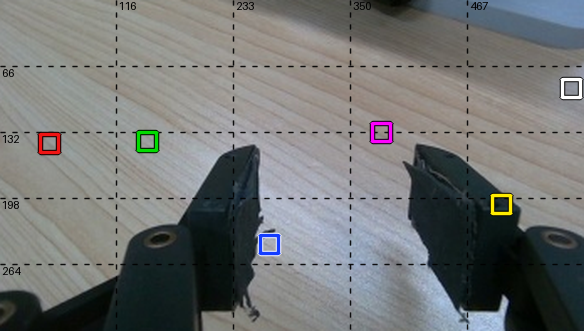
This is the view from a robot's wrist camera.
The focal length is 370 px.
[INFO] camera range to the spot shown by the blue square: 143 mm
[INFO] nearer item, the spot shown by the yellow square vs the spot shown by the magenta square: the spot shown by the yellow square
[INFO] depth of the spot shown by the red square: 187 mm
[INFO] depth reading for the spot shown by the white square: 157 mm
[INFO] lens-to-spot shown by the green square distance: 178 mm
